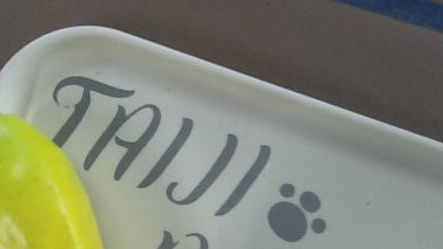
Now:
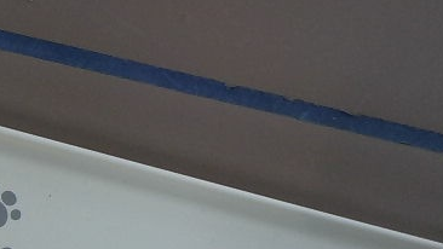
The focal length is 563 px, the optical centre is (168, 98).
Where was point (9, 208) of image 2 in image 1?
[309, 216]
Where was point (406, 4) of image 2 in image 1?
out of view
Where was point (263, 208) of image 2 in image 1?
out of view
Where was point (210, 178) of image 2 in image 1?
out of view
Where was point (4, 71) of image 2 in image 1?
[307, 23]
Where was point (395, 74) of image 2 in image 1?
out of view
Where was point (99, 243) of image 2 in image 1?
out of view
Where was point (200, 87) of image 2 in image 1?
out of view
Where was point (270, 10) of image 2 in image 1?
out of view
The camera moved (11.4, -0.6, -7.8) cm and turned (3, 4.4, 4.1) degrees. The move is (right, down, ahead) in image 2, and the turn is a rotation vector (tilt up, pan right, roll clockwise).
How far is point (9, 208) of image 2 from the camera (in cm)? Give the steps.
Same point in image 1: (309, 216)
Lens distortion: small
Without the rotation = (309, 216) rotated by (-3, -4.4, -4.1) degrees = (274, 236)
Disparity in x = 274 − 9 = 265 px
Pixels from centre = 274 − 168 = 106 px
Depth = (focal length × move right − pixels from centre × move ahead) ÷ disparity = (563 × 11.4 − 106 × (-7.8)) ÷ 265 = (6418.2 − (-826.8)) ÷ 265 = 7245 ÷ 265 = 27.3 cm
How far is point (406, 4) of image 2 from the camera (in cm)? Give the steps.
Same point in image 1: out of view, so can't triangulate
Estimated depth ≈ 29.6 cm
